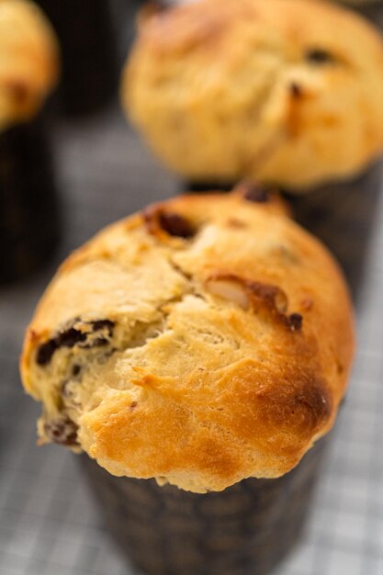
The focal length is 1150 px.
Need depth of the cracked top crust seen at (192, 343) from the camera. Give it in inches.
It's roughly 10.0 inches from the lens.
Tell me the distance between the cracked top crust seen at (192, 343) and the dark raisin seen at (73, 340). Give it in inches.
That's roughly 1.1 inches.
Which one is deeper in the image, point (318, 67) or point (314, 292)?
Point (318, 67) is further.
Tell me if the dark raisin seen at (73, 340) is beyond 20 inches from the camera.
no
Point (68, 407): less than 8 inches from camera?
no
